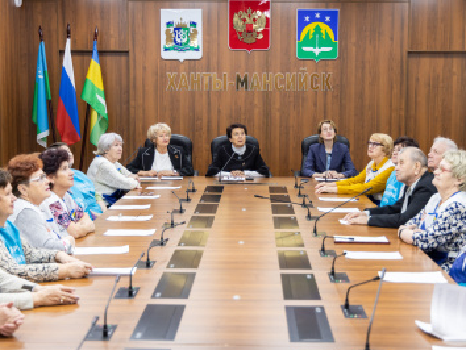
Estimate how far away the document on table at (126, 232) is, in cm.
448.2
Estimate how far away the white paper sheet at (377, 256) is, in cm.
386.9
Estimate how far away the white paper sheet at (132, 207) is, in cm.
551.8
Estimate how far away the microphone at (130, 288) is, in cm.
308.8
